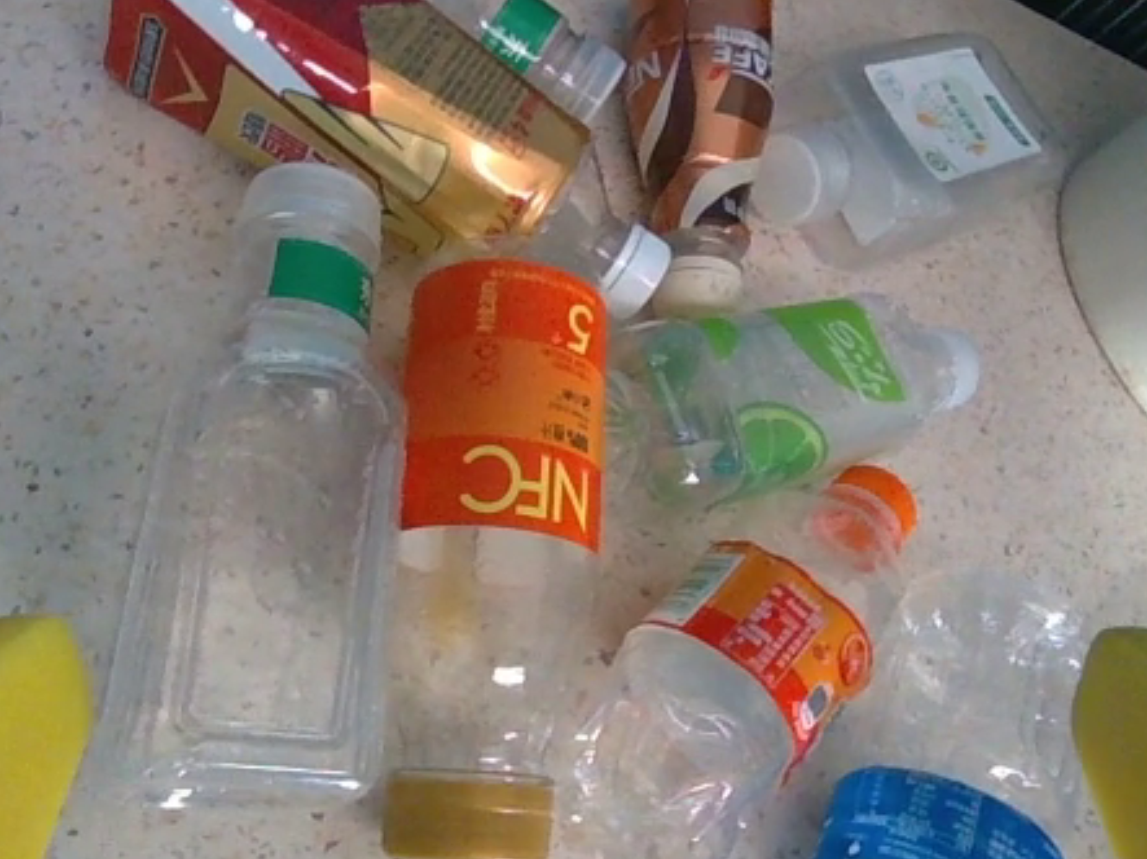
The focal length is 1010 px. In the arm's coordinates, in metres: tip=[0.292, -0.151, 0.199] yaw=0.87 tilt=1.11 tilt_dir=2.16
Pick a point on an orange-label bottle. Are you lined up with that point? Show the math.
Orange-label bottle: pixel (503, 371)
Spot straight below the gripper: (236, 810)
Gap right in the image ≈ 0.047 m
Gap up in the image ≈ 0.106 m
Image right, in the arm's axes = (cos(yaw), sin(yaw)) = (cos(0.87), sin(0.87)) = (0.645, 0.764)
Image up, in the arm's axes = (-sin(yaw), cos(yaw)) = (-0.764, 0.645)
Move = gap right · image right + gap up · image up = 0.047 · (0.645, 0.764) + 0.106 · (-0.764, 0.645) = (-0.051, 0.104) m
Target = tip + move = (0.292, -0.151) + (-0.051, 0.104) = (0.241, -0.047) m
Distance to move = √((-0.051)² + 0.104²) = 0.116 m
Lined up (within 0.02 m)? 0.116 ≥ 0.02, so no
